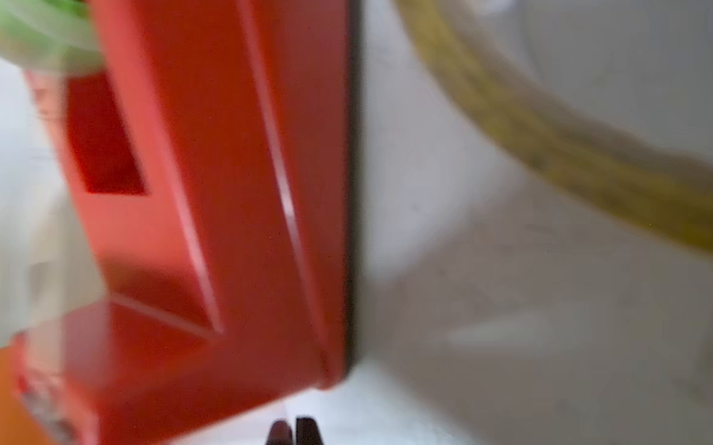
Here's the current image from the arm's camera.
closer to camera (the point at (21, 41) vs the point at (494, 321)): the point at (21, 41)
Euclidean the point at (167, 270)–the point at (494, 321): 70 millimeters
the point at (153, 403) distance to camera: 68 millimeters
